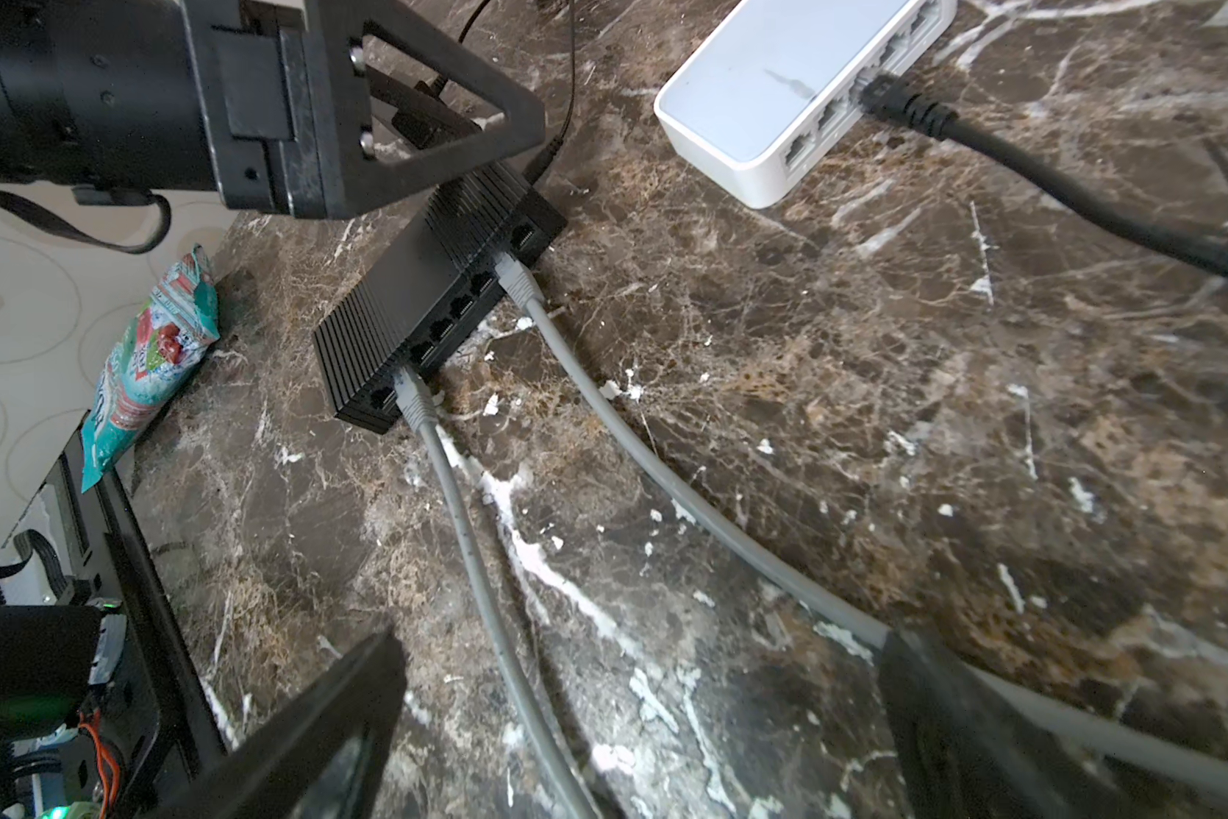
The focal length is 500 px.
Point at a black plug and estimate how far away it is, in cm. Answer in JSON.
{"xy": [898, 107], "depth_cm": 16.5}
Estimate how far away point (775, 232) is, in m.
0.19
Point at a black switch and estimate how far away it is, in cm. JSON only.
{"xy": [437, 295], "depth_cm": 23.4}
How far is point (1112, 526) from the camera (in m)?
0.12
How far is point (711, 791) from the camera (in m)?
0.14
